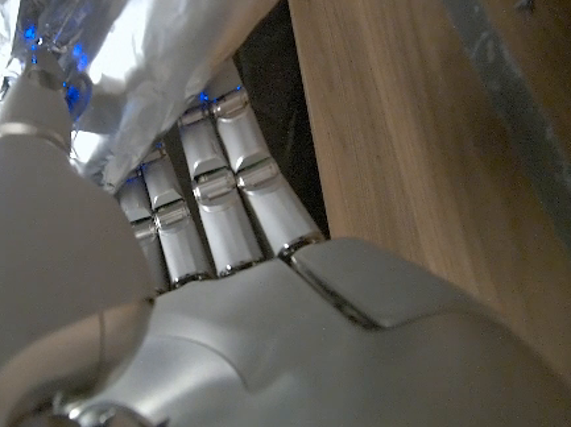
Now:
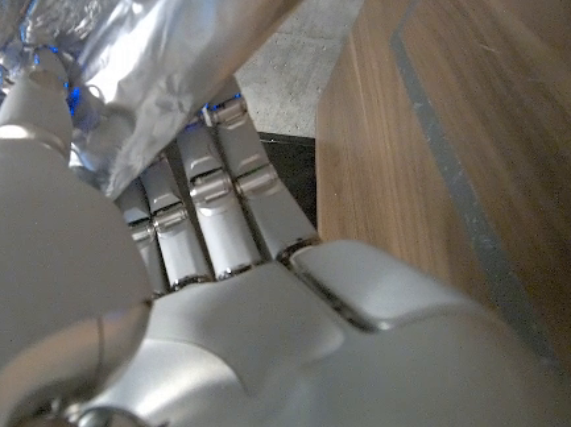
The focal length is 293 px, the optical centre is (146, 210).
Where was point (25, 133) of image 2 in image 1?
on the gripper
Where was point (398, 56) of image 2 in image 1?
out of view
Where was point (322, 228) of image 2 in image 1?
[301, 47]
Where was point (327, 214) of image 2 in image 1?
[303, 28]
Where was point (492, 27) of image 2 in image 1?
out of view
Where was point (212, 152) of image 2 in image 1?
moved
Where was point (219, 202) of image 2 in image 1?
moved
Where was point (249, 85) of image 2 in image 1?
out of view
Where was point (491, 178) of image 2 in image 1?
out of view
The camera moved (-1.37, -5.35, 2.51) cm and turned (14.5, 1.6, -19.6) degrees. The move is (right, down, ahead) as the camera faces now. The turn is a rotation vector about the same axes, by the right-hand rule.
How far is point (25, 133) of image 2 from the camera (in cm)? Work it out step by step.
Match in image 1: it moves with the camera, so can't triangulate
Estimated depth ≈ 7.6 cm
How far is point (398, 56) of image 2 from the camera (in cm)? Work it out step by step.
Match in image 1: out of view, so can't triangulate
Estimated depth ≈ 38.4 cm
